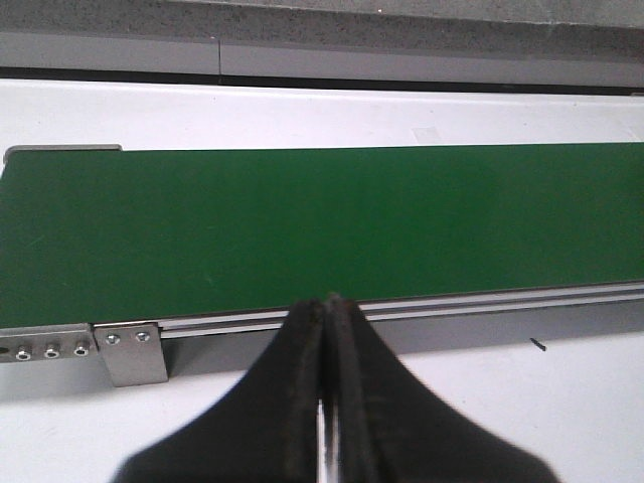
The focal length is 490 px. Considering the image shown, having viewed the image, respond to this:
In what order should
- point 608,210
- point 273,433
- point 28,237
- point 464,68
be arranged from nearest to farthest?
point 273,433, point 28,237, point 608,210, point 464,68

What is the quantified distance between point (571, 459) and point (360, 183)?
234 mm

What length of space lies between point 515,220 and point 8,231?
348mm

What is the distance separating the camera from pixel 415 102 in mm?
601

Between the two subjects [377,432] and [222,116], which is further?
[222,116]

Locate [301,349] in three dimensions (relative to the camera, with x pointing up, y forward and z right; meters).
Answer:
(-0.024, 0.090, -0.004)

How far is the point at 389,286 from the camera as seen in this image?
316 mm

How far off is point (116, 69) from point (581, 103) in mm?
572

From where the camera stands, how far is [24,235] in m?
0.310

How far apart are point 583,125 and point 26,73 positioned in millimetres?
645

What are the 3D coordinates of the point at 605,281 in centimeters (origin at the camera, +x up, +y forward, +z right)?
(-4.3, 34.2, 19.4)

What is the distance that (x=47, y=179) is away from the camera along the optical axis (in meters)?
0.346

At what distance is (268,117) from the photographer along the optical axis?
544 mm

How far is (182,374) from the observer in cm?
33.3

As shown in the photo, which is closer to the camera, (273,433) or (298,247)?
(273,433)

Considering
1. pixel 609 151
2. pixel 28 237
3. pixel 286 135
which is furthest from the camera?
pixel 286 135

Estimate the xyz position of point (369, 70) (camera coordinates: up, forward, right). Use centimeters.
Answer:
(17.9, 59.6, 5.7)

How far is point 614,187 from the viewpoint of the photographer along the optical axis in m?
0.418

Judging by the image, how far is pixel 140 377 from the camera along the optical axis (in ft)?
1.038

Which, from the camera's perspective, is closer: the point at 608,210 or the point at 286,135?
the point at 608,210

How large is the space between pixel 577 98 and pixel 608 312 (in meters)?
0.351

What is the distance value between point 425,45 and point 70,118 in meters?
0.390

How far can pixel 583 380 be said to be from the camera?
365 millimetres
